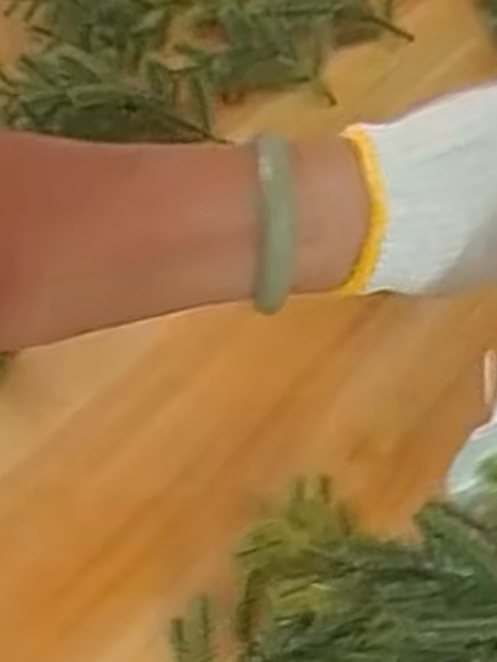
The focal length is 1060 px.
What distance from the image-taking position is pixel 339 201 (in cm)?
38.3

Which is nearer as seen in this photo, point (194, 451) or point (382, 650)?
point (382, 650)

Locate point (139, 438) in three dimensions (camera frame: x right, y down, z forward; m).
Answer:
(-0.050, 0.049, 0.493)

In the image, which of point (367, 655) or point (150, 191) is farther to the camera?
point (150, 191)

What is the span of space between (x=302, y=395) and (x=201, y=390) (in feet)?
0.160

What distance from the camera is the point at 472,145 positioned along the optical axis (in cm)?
38.1

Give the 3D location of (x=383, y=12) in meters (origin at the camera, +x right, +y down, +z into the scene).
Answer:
(0.089, -0.210, 0.698)

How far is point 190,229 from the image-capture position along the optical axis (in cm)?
38.0

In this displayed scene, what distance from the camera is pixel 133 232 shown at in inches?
14.72

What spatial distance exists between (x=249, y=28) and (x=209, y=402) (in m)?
0.266

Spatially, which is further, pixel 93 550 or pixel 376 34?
pixel 376 34

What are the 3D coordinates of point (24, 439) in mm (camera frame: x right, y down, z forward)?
(-101, 49, 484)

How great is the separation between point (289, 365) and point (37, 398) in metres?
0.122

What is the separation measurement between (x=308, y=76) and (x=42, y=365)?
0.268 meters

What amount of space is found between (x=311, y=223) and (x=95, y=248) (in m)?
0.079

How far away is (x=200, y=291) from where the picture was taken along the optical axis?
0.393 m

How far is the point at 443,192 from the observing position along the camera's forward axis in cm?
38.6

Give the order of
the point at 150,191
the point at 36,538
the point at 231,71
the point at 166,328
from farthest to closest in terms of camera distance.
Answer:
the point at 231,71 → the point at 166,328 → the point at 36,538 → the point at 150,191

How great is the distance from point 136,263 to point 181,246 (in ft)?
0.056

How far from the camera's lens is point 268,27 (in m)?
0.658

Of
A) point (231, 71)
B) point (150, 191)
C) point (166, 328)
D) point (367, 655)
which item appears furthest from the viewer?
point (231, 71)

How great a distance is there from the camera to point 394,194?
0.385m

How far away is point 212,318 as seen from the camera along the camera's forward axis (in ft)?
1.768
